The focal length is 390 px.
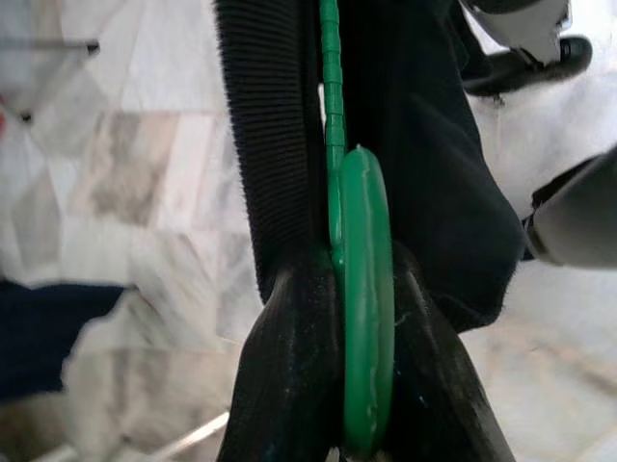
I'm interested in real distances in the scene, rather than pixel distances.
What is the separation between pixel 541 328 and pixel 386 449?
74.0 cm

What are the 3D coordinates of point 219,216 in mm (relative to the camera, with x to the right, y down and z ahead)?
(-227, -33, 956)

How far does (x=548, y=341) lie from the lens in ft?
2.192

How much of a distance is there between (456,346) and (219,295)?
3.119 ft

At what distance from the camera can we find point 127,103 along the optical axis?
1062 mm

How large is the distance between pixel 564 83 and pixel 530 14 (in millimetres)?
389

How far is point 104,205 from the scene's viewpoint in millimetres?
1121

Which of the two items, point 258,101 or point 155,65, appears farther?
point 155,65

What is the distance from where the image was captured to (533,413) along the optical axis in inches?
26.94

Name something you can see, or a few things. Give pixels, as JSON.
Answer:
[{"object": "green hanger", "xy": [367, 337]}]

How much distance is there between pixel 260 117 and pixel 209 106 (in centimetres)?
94.3

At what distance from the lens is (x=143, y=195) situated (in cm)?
105.4

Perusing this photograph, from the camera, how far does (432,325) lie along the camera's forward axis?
6.1cm

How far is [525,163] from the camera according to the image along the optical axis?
0.667m

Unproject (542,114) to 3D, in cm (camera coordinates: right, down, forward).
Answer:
(39.0, -19.6, 65.3)

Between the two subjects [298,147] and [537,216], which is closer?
[298,147]

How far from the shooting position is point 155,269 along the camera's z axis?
1.050 meters
